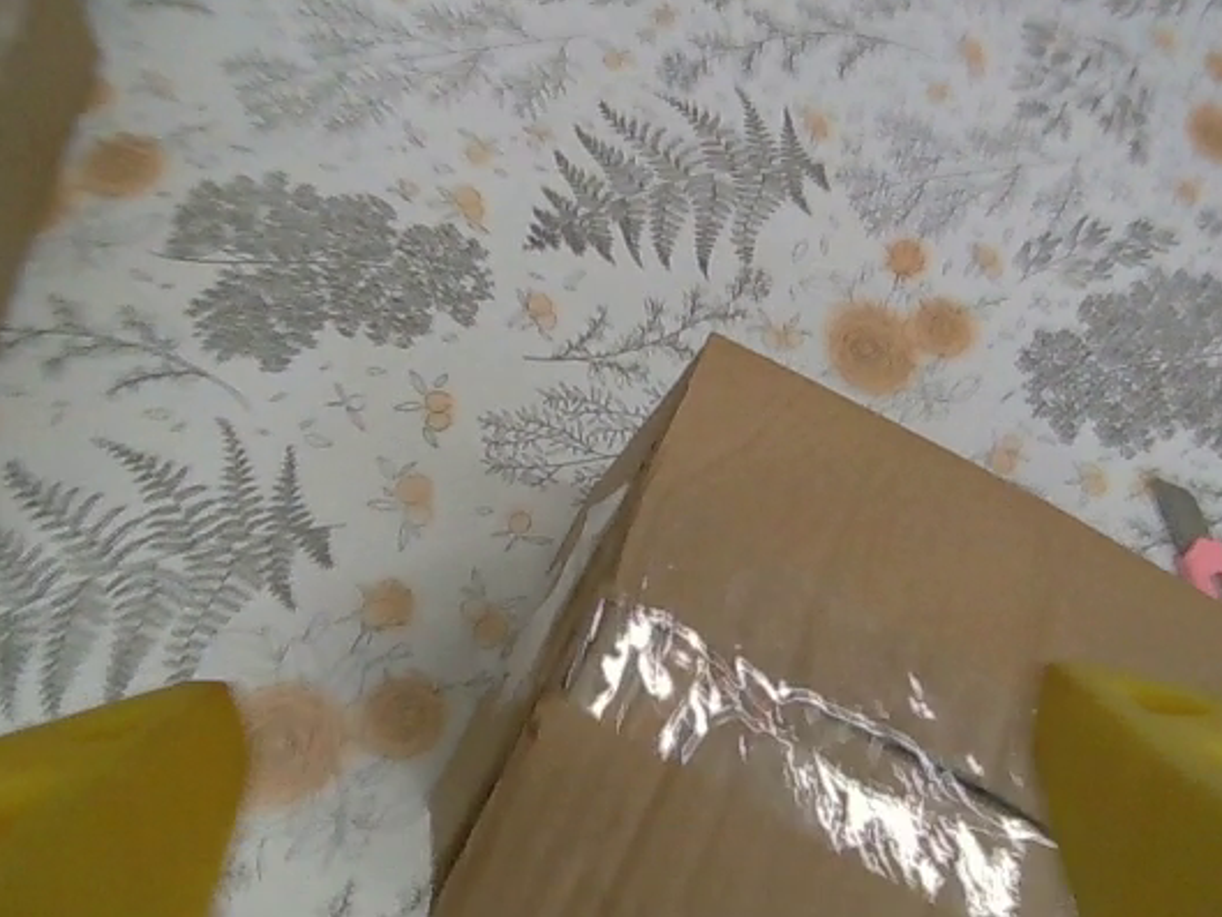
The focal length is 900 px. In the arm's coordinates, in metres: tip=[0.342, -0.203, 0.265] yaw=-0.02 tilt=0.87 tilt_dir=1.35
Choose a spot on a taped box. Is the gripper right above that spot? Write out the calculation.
Taped box: at (860, 638)
Spot straight below the gripper: (523, 737)
Gap right in the image ~ 0.072 m
Gap up in the image ~ 0.019 m
Image right, in the arm's axes = (cos(yaw), sin(yaw)) = (cos(-0.02), sin(-0.02)) = (1.000, -0.020)
Image up, in the arm's axes = (-sin(yaw), cos(yaw)) = (0.020, 1.000)
Move = gap right * image right + gap up * image up = 0.072 * (1.000, -0.020) + 0.019 * (0.020, 1.000) = (0.072, 0.018) m
New position = tip + move = (0.342, -0.203) + (0.072, 0.018) = (0.414, -0.185) m
Distance to move = sqrt(0.072**2 + 0.018**2) = 0.074 m
Lined up (within 0.02 m)? 0.074 >= 0.02, so no
